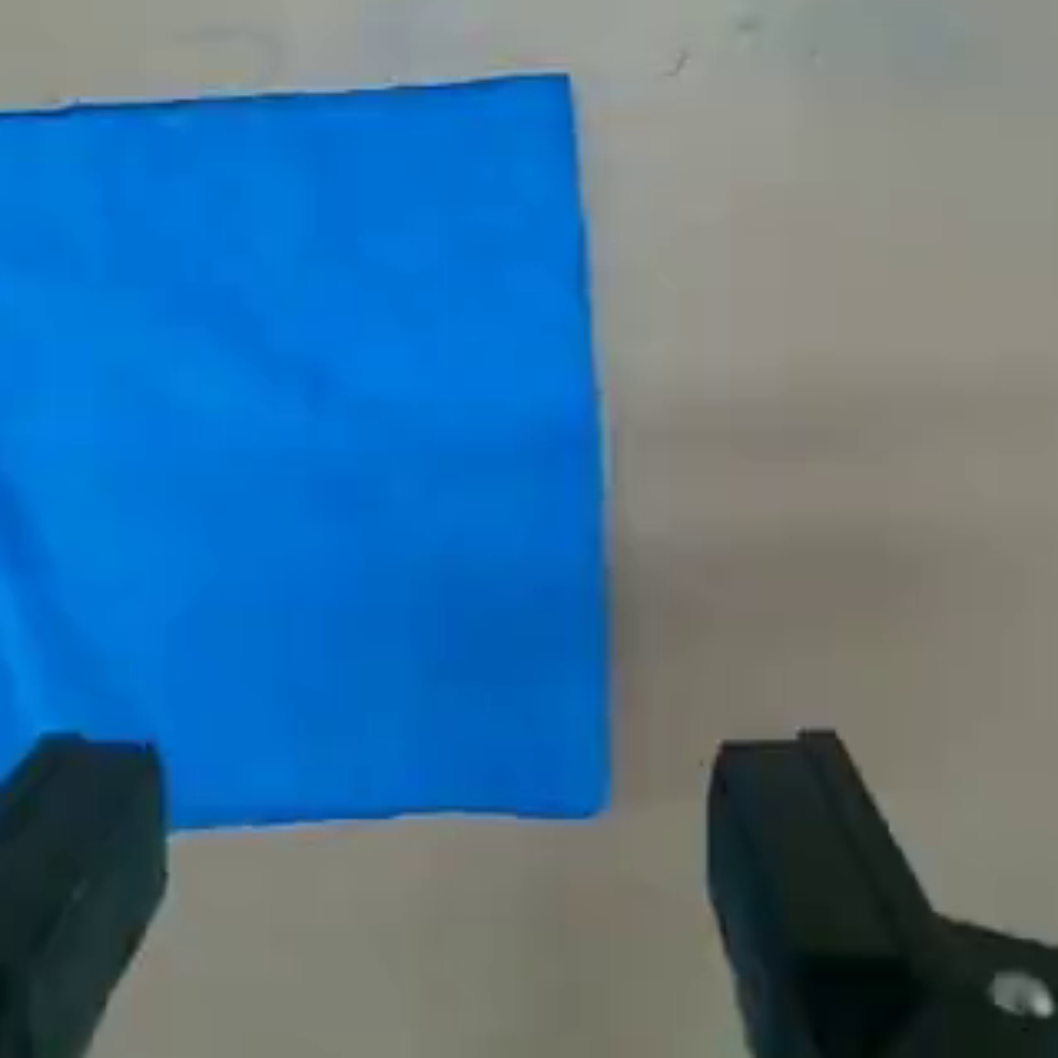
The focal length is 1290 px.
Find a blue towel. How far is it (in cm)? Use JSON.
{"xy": [210, 383], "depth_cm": 60.2}
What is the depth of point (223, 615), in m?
0.619
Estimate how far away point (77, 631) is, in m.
0.622
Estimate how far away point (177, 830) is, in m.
0.637
